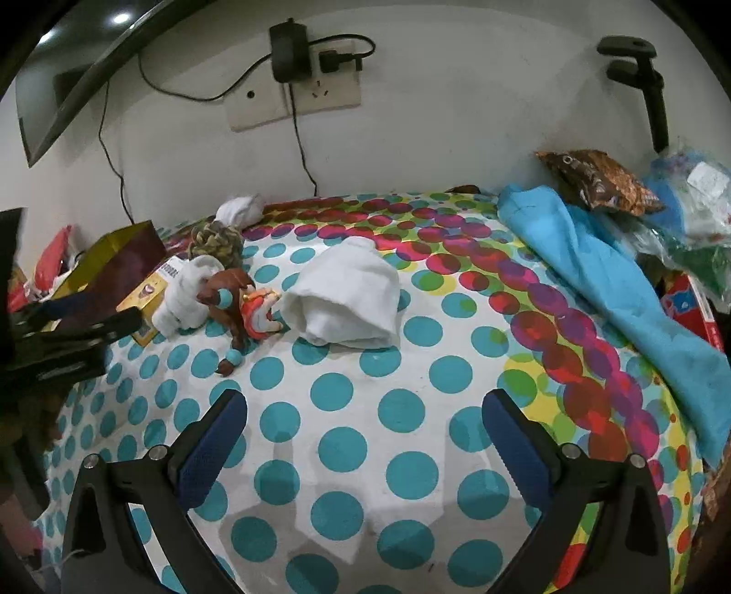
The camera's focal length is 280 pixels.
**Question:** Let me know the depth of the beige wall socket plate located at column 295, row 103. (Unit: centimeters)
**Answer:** 25.7 cm.

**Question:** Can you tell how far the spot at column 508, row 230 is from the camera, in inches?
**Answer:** 9.7 in.

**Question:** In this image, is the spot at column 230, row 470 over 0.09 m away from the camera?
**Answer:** Yes.

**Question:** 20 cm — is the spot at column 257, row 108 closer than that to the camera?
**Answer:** No.

